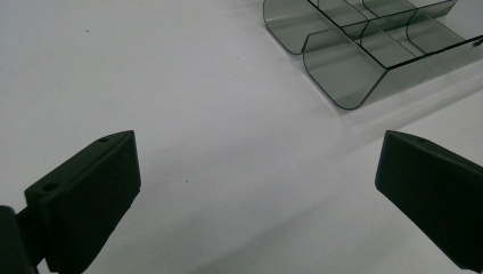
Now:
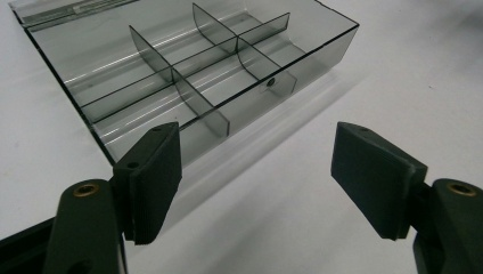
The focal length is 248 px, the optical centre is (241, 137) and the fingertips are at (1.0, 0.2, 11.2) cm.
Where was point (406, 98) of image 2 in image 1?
out of view
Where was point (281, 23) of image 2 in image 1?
[446, 7]
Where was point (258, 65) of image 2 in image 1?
[427, 38]
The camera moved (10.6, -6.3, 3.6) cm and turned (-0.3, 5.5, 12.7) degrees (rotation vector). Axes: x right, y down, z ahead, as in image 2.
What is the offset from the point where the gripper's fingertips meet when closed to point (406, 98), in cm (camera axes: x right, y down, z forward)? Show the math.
Same point in image 1: out of view, so can't triangulate
Depth by eye ~ 19.9 cm
Right of the camera = (x - centre x) * depth / focal length = (406 - 241) * 19.9 / 248 = 13.2 cm
Down from the camera = (y - centre y) * depth / focal length = (98 - 137) * 19.9 / 248 = -3.1 cm
Offset = (right, down, depth) - fingertips = (13.2, -3.1, 19.9) - (1.0, 0.2, 11.2) = (12.2, -3.3, 8.7) cm
Would closing now pinch that exact spot? no
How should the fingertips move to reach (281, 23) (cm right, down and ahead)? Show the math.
Same point in image 1: (446, 7)
Lens distortion: small
Without the rotation = (446, 7) rotated by (0.3, -5.5, -12.7) degrees = (379, -23)
Parallax in x = 379 - 281 = 98 px
Pixels from centre = 379 - 241 = 138 px
Depth = (focal length * move right - pixels from centre * move ahead) / parallax = (248 * 10.6 - 138 * 3.6) / 98 = (2628.8 - 496.8) / 98 = 2132 / 98 = 21.8 cm
Right of the camera = (x - centre x) * depth / focal length = (281 - 241) * 21.8 / 248 = 3.5 cm
Down from the camera = (y - centre y) * depth / focal length = (23 - 137) * 21.8 / 248 = -10.0 cm
Offset = (right, down, depth) - fingertips = (3.5, -10.0, 21.8) - (1.0, 0.2, 11.2) = (2.5, -10.2, 10.6) cm
Would closing now pinch that exact spot? no
